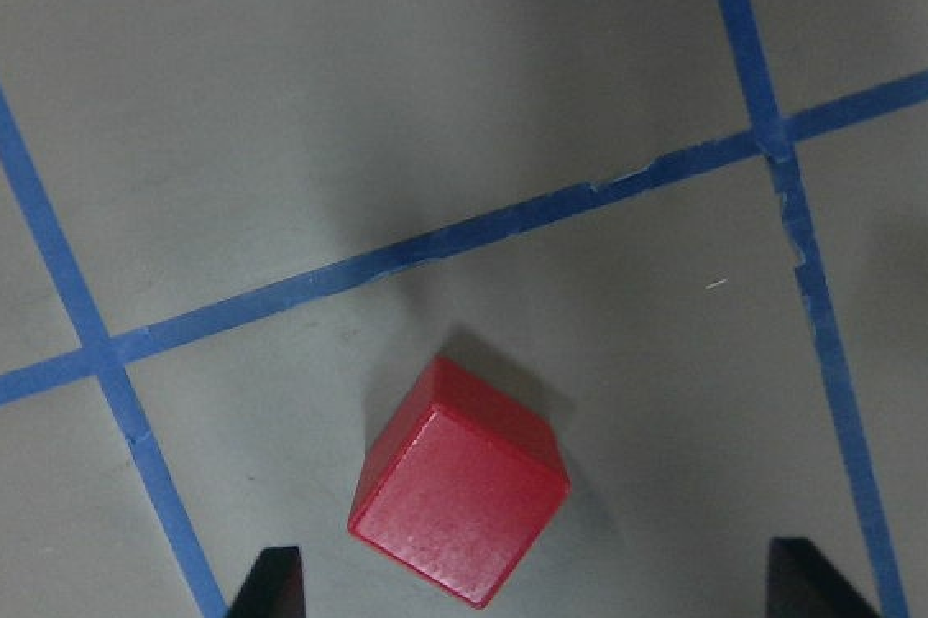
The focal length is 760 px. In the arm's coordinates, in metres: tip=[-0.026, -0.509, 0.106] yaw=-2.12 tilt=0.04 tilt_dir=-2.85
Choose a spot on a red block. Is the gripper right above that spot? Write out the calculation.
Red block: pixel (464, 479)
Spot straight below the gripper: (509, 456)
Error right in the image ≈ -0.014 m
Error up in the image ≈ -0.006 m
Image right, in the arm's axes = (cos(yaw), sin(yaw)) = (cos(-2.12), sin(-2.12)) = (-0.522, -0.853)
Image up, in the arm's axes = (-sin(yaw), cos(yaw)) = (0.853, -0.522)
Move = error right × image right + error up × image up = -0.014 × (-0.522, -0.853) + (-0.006) × (0.853, -0.522) = (0.002, 0.015) m
New position = tip + move = (-0.026, -0.509) + (0.002, 0.015) = (-0.024, -0.494) m
Distance to move = √(0.002² + 0.015²) = 0.015 m
Lined up (within 0.02 m)? 0.015 < 0.02, so yes
